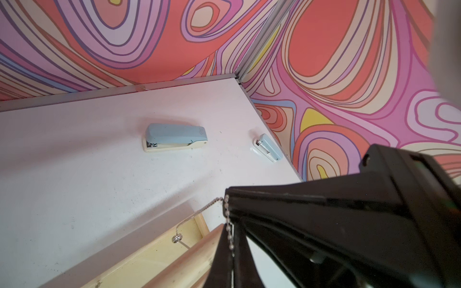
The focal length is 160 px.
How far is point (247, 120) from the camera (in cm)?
59.3
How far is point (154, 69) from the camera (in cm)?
44.9
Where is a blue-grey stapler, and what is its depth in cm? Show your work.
Pixel: (165, 136)
Endpoints: (142, 138), (205, 132)
Size in pixels = sqrt((205 - 142)**2 + (138 - 132)**2) = 63 px
Actual size ~ 14.2 cm
Distance = focal length * actual size / size in pixels = 160 * 14.2 / 63 = 36.1 cm
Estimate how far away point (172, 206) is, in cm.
35.3
